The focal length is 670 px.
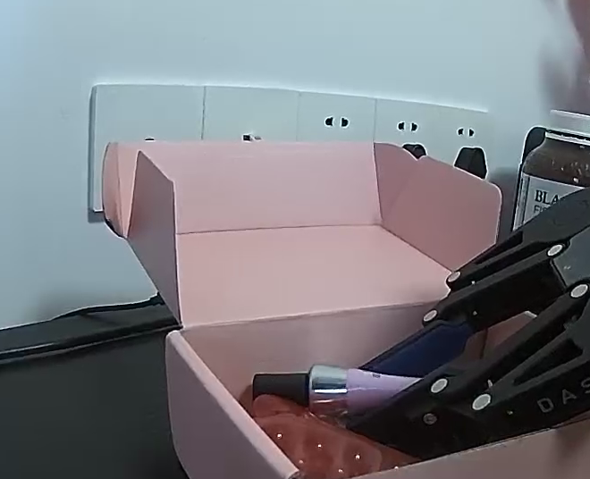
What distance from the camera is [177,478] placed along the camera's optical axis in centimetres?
26.3

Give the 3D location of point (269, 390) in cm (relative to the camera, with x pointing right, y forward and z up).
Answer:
(-1.1, 27.3, -6.2)

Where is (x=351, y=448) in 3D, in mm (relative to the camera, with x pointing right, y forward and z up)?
(21, 238, -77)

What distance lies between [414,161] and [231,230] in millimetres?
118

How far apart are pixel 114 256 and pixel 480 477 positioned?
0.34 metres

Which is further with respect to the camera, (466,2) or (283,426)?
(466,2)

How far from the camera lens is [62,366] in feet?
1.21

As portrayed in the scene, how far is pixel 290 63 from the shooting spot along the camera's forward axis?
539 mm

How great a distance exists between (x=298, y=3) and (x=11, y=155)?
0.844ft

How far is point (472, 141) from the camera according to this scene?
0.67 m

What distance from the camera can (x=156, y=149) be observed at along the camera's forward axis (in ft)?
1.23

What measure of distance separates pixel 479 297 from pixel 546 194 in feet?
0.91

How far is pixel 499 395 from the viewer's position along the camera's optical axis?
0.21m

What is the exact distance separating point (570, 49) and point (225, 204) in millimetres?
574

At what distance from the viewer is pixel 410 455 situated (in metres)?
0.24

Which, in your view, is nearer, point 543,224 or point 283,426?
point 283,426

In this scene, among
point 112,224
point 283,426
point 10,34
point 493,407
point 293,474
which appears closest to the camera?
point 293,474

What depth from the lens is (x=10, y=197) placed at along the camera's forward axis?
1.389ft

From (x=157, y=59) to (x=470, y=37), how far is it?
342 mm

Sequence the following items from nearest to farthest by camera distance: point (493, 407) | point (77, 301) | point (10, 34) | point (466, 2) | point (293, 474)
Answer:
1. point (293, 474)
2. point (493, 407)
3. point (10, 34)
4. point (77, 301)
5. point (466, 2)

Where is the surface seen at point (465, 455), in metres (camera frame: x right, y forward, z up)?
(0.052, 0.191, -0.065)

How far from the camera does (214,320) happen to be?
277mm
